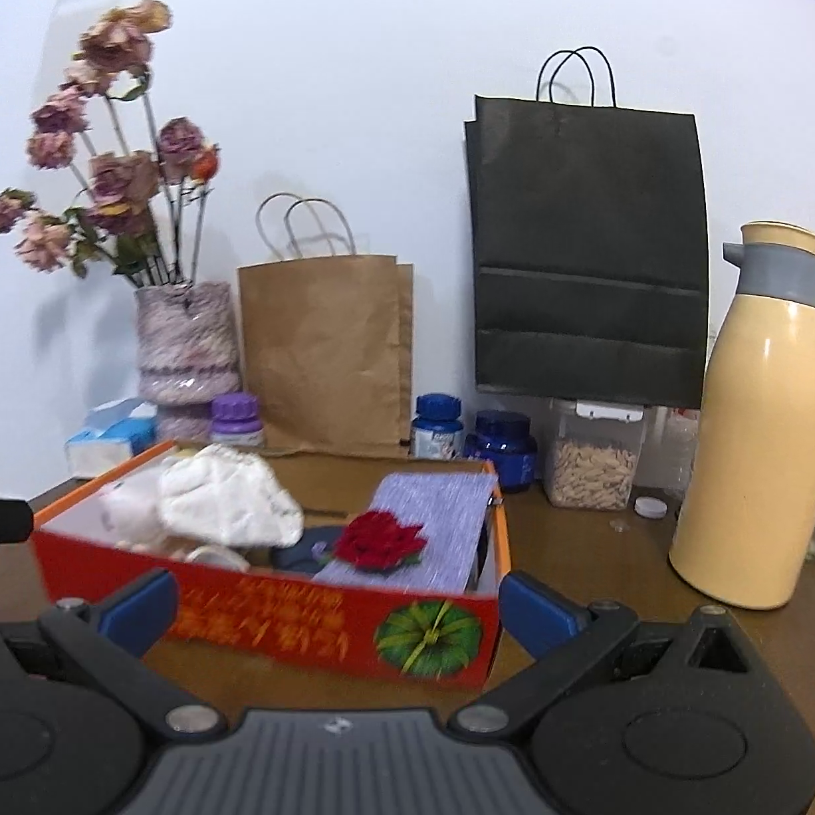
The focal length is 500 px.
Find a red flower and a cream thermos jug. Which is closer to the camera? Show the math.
Red flower: pixel (379, 543), depth ≈ 31.2 cm
Cream thermos jug: pixel (764, 430), depth ≈ 26.5 cm
Depths: 26.5 < 31.2
Answer: cream thermos jug
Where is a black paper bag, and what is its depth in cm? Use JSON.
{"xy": [591, 257], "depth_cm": 41.7}
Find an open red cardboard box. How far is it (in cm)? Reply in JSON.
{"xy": [272, 626], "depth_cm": 27.1}
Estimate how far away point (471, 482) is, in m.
0.35
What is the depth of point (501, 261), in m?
0.44
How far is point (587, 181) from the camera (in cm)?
39.6
